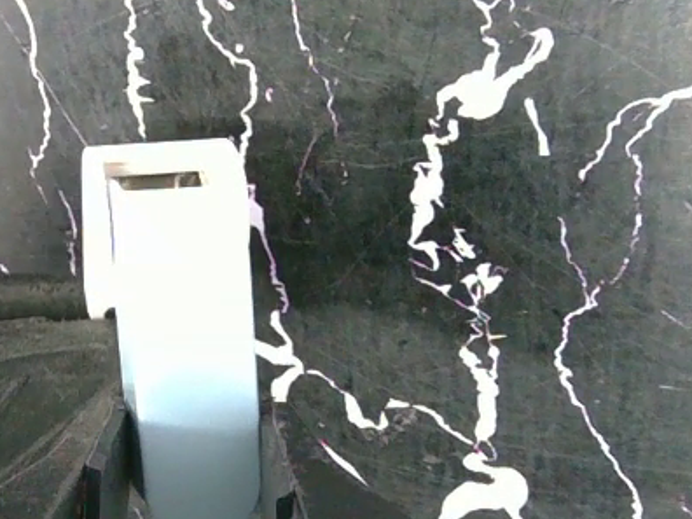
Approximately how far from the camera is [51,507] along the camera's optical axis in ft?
0.28

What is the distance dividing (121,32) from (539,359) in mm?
115

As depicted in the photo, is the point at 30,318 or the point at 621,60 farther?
the point at 30,318

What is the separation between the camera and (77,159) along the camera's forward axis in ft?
0.59

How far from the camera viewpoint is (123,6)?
0.525ft

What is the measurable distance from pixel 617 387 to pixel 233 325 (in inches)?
3.61

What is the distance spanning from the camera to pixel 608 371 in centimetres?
16.9

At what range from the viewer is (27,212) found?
191 millimetres

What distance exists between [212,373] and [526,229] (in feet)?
0.24

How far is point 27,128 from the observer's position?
0.591ft

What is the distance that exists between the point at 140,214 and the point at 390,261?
0.07 metres

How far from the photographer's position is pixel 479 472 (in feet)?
0.62

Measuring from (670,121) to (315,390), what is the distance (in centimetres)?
9.9

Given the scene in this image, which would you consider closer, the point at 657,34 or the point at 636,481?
the point at 657,34

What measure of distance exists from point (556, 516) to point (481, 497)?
0.02m

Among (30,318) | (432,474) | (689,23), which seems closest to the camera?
(689,23)

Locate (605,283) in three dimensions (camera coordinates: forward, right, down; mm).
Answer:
(160, 51, 5)

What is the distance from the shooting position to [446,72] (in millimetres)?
150

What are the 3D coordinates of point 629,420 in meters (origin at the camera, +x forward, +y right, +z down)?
(0.172, 0.061, 0.035)

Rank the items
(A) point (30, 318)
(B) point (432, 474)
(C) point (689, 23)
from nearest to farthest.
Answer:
(C) point (689, 23), (A) point (30, 318), (B) point (432, 474)

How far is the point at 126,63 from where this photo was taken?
0.17 metres

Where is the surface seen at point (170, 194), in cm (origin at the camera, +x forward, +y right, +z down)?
(11.6, -2.7, -1.0)

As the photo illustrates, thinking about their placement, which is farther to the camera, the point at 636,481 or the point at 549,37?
the point at 636,481
